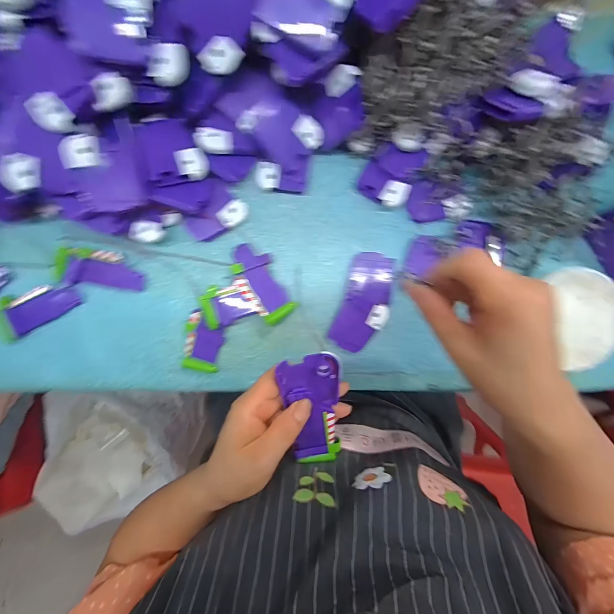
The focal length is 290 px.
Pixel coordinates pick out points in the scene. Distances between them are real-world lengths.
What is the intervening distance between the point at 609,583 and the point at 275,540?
0.237m

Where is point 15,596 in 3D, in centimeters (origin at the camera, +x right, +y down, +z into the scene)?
(-136.7, 135.8, 136.3)

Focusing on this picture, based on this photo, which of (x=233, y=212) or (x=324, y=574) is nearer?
(x=324, y=574)

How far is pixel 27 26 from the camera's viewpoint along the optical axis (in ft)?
0.745

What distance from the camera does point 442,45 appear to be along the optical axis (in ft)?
0.766

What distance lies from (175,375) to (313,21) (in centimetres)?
34.6

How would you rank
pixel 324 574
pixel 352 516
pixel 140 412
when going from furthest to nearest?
pixel 140 412
pixel 352 516
pixel 324 574

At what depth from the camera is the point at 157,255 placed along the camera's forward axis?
31.7cm

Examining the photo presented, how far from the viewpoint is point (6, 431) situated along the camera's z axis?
559 millimetres

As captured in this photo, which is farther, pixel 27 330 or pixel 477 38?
pixel 27 330

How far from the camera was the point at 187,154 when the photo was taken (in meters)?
0.274

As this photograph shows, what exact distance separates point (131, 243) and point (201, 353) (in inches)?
5.50

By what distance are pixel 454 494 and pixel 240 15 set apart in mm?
426

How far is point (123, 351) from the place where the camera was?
0.323m

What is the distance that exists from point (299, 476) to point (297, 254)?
22.3cm

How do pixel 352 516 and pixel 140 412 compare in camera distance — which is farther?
pixel 140 412

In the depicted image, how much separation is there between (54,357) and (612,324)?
1.984 ft

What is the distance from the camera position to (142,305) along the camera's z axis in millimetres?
320

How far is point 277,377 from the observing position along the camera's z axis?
0.237 meters

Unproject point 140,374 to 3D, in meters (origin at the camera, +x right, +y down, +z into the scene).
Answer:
(-0.188, 0.076, 0.327)

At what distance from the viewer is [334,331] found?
328mm

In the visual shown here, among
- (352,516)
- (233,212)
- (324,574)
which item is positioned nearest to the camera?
(324,574)

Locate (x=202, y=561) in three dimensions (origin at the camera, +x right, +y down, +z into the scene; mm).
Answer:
(-82, 200, 227)
